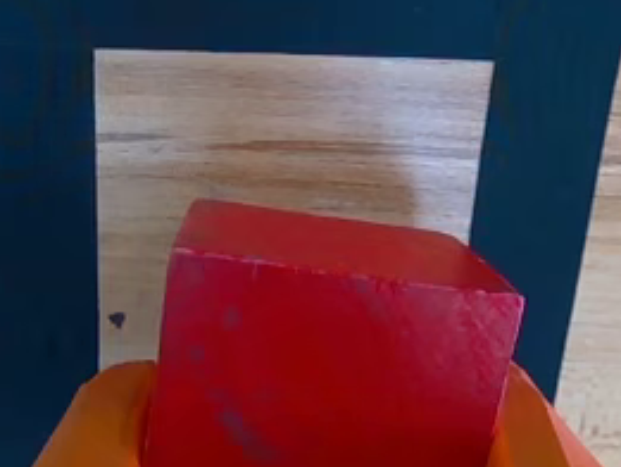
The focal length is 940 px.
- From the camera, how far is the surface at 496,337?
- Roughly 10.4 centimetres.
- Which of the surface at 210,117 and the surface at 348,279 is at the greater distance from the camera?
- The surface at 210,117.
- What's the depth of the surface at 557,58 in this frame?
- Roughly 15.3 centimetres.
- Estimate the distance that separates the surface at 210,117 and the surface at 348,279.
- Roughly 5.8 centimetres.
